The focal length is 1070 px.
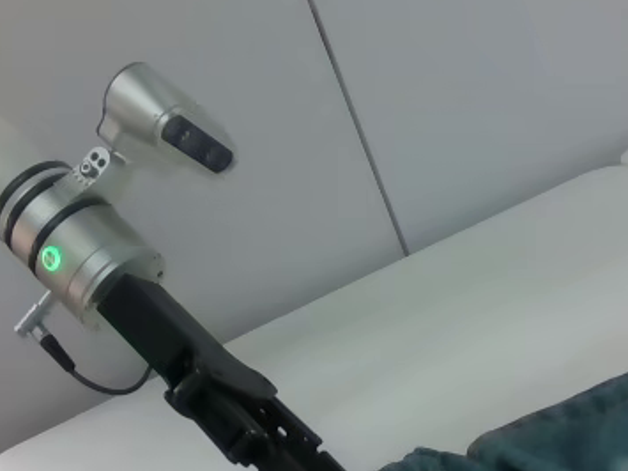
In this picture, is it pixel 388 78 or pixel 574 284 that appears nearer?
pixel 574 284

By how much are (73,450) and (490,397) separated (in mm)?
341

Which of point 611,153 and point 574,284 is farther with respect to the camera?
point 611,153

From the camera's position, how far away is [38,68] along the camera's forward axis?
82.2 centimetres

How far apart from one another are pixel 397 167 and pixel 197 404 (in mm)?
430

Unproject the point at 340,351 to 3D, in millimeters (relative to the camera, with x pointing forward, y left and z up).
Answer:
(784, -20, -85)

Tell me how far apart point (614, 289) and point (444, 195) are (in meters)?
0.258

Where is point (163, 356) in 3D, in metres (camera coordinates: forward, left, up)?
(0.549, 0.078, -0.063)

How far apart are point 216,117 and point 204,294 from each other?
5.87 inches

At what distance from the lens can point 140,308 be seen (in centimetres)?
55.7

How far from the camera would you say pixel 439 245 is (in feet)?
3.014

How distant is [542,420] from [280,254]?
387mm

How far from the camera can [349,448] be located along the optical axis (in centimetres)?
63.7

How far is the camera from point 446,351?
714 mm

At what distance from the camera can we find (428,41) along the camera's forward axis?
2.974ft

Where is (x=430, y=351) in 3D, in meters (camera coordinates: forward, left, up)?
(0.723, -0.079, -0.078)

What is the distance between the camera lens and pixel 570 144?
963 mm

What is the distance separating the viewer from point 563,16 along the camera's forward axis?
935 mm

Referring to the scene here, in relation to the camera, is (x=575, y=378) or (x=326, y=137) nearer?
(x=575, y=378)

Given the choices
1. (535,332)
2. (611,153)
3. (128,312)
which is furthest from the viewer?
(611,153)

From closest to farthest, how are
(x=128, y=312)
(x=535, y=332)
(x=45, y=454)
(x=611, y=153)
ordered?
(x=128, y=312), (x=535, y=332), (x=45, y=454), (x=611, y=153)

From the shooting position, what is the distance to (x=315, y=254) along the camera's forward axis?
920 millimetres

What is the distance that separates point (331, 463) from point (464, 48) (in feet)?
1.521
